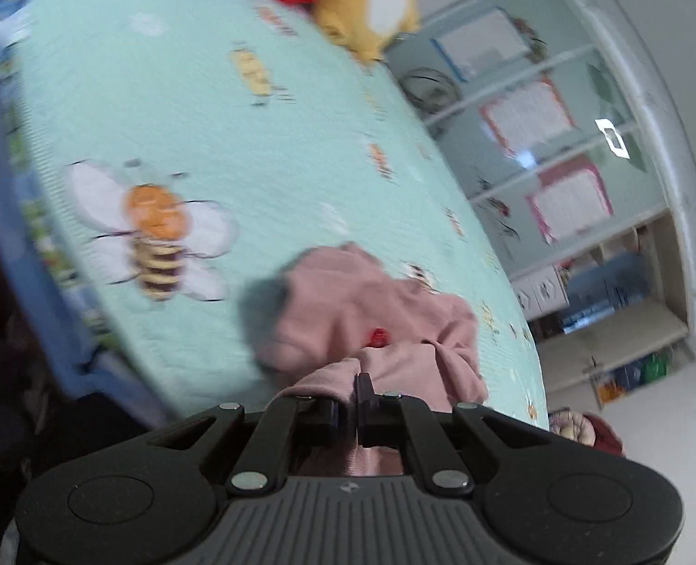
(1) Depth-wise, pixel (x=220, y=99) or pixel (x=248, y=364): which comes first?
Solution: pixel (x=248, y=364)
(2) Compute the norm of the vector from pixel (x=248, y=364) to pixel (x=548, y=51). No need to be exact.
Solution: about 273 cm
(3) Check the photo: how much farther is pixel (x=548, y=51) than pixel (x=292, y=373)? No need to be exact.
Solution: about 148 cm
